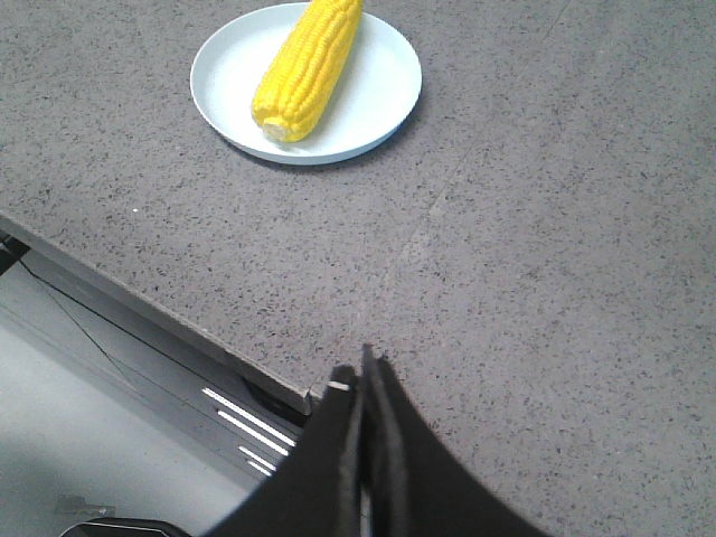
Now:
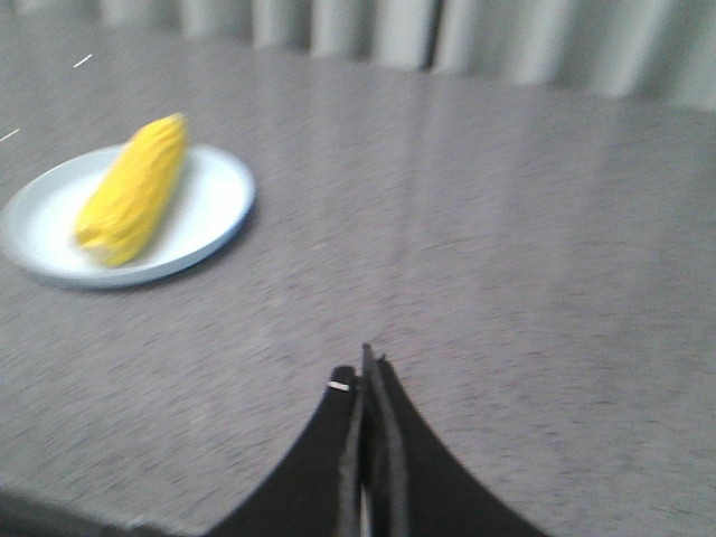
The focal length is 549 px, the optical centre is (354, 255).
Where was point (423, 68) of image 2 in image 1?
out of view
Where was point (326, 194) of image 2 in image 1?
[498, 92]
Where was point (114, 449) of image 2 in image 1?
[289, 324]
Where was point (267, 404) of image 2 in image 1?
[421, 313]
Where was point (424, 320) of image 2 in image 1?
[580, 260]
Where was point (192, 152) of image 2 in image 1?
[363, 22]
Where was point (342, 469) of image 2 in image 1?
on the gripper
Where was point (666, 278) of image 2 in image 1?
out of view
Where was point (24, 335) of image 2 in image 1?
[212, 198]
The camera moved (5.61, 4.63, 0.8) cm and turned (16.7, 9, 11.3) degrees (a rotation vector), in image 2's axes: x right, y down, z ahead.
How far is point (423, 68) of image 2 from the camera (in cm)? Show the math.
Match in image 1: out of view, so can't triangulate
Depth ≈ 75.1 cm
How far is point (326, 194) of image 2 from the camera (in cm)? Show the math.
Match in image 1: (498, 92)
Lens distortion: small
Without the rotation = (498, 92) rotated by (-16.7, -9, -11.3) degrees = (387, 243)
Disparity in x = 387 − 326 = 61 px
Pixels from centre = 387 − 354 = 33 px
Depth = (focal length × move right − pixels from centre × move ahead) / disparity = (549 × 5.61 − 33 × 0.8) / 61 = (3079.89 − 26.4) / 61 = 3053.49 / 61 = 50.1 cm
